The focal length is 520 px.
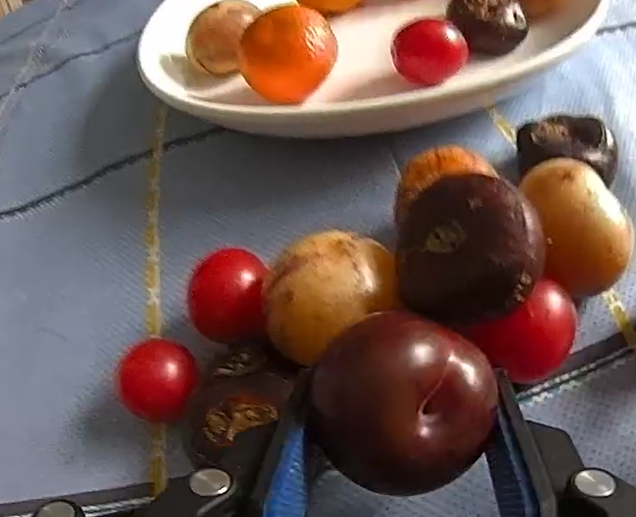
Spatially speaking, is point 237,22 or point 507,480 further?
point 237,22

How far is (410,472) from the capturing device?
9.3 centimetres

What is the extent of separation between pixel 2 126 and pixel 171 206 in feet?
0.711

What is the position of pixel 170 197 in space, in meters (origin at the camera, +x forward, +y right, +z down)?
(0.229, -0.068, -0.027)

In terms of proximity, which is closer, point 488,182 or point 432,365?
point 432,365

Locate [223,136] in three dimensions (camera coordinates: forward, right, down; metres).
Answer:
(0.246, -0.047, -0.059)

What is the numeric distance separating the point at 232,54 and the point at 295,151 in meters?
0.069

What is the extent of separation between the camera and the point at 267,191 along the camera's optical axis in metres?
0.217

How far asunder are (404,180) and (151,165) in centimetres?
13.8

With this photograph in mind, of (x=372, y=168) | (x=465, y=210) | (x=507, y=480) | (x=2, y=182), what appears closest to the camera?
(x=507, y=480)

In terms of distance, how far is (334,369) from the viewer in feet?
0.329

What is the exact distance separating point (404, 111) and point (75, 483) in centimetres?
17.9

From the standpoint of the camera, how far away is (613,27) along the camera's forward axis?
0.243 m

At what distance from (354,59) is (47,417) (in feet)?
0.710

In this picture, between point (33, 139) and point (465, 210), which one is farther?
point (33, 139)

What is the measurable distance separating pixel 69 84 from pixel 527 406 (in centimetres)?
35.8

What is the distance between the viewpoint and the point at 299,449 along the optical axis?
0.317 feet

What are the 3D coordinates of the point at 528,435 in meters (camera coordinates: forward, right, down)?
(0.088, 0.038, 0.033)

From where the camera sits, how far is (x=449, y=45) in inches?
8.04

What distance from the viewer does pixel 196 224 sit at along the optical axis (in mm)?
215

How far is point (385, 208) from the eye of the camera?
19.6 centimetres

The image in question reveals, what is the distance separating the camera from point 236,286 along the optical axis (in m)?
0.159

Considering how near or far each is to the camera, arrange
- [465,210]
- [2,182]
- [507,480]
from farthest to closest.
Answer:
[2,182], [465,210], [507,480]
